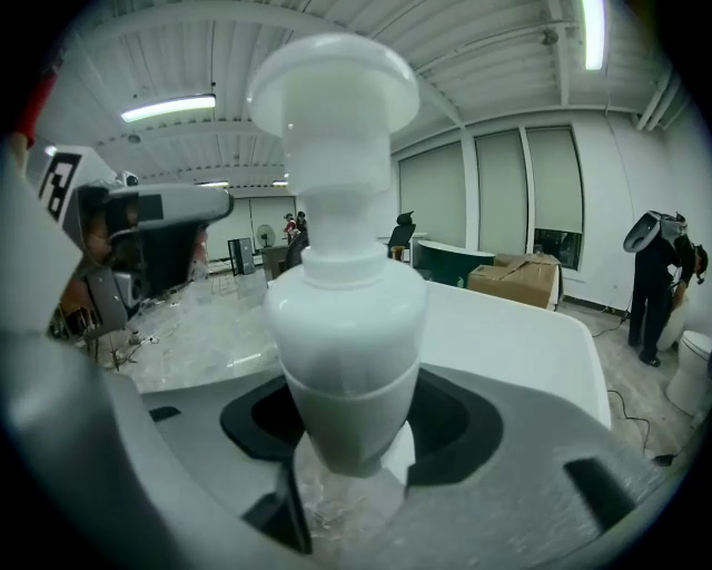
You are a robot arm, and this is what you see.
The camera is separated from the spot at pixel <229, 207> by one hundred twenty-five millimetres.
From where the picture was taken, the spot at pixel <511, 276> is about one thousand one hundred seventy-seven millimetres away.
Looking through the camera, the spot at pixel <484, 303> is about five hundred seventy-six millimetres away.
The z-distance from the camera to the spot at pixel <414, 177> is three thousand three hundred ninety-three millimetres.
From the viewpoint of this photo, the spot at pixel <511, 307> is five hundred six millimetres away.
